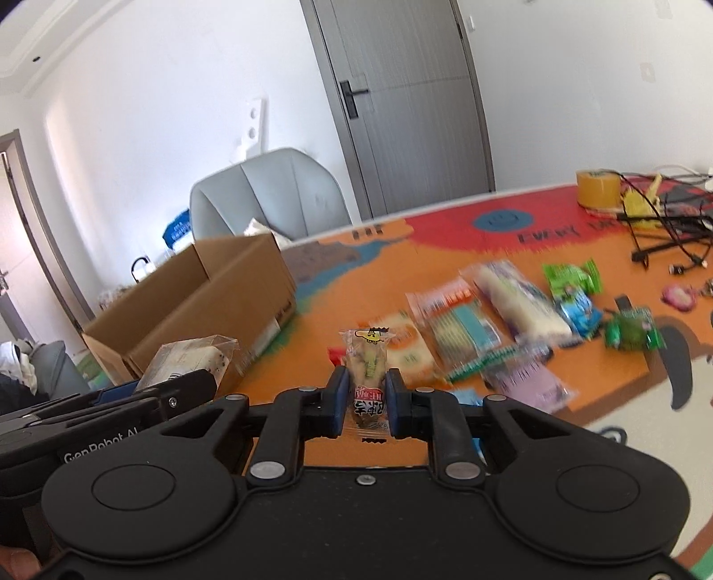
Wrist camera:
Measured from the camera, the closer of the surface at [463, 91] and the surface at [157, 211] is the surface at [463, 91].
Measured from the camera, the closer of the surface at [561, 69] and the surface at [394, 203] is the surface at [561, 69].
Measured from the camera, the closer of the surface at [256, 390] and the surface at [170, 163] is the surface at [256, 390].
